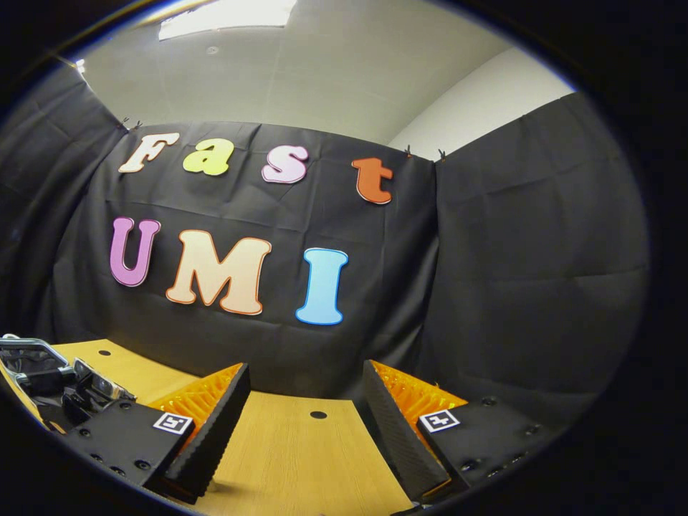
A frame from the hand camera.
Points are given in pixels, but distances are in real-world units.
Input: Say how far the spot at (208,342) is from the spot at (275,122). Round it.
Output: ~103 in
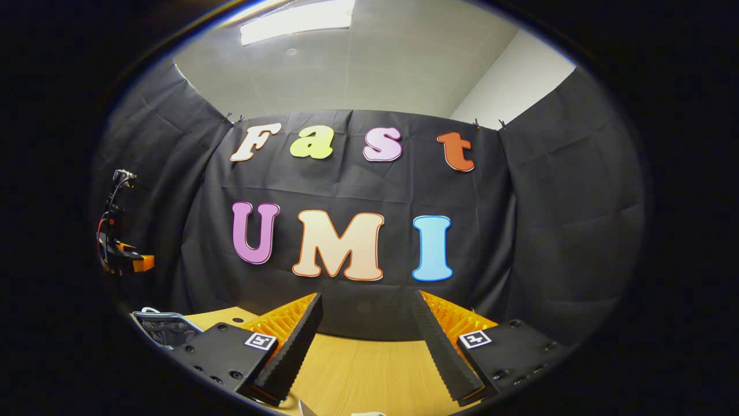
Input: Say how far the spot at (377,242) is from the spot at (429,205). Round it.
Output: ~12 in
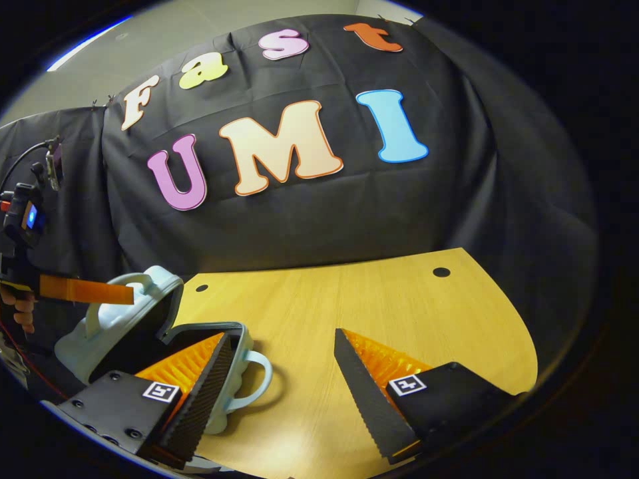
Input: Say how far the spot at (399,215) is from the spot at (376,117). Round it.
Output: ~15 in
